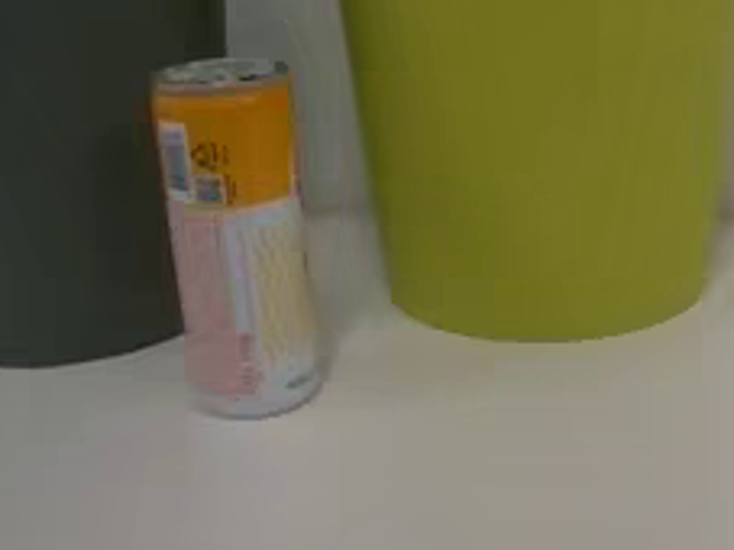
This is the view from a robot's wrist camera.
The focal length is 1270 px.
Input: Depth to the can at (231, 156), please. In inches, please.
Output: Approximately 18.2 inches.
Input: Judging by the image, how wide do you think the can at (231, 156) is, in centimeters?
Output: roughly 5.0 centimeters
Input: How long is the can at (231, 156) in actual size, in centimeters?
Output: I'd put the can at (231, 156) at 13.9 centimeters.
